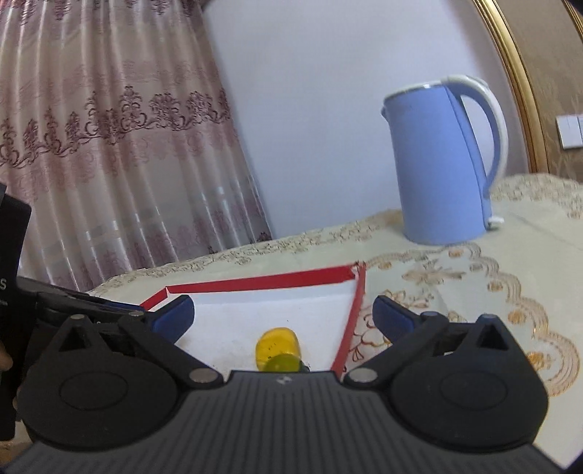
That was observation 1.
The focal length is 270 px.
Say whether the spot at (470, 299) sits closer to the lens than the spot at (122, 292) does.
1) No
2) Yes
2
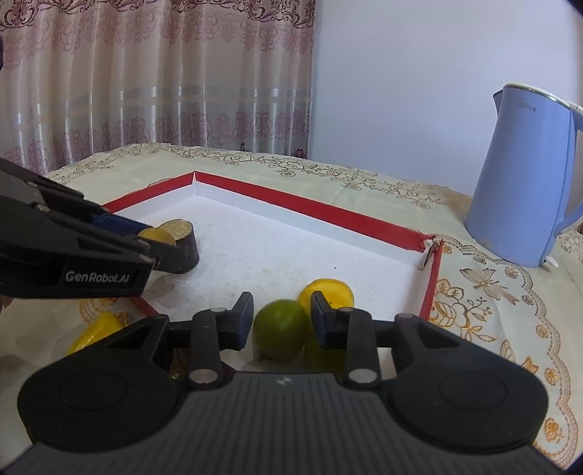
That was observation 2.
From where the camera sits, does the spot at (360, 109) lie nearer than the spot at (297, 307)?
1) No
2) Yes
1
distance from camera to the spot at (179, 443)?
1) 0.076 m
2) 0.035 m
2
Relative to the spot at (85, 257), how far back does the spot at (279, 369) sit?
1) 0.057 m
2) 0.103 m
1
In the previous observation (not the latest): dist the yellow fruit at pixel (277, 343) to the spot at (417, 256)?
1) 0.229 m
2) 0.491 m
1
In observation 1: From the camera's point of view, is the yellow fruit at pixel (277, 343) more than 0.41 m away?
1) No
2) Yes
1
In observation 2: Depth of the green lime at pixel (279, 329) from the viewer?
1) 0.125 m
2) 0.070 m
1
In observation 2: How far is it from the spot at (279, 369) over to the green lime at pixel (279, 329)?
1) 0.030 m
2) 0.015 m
1
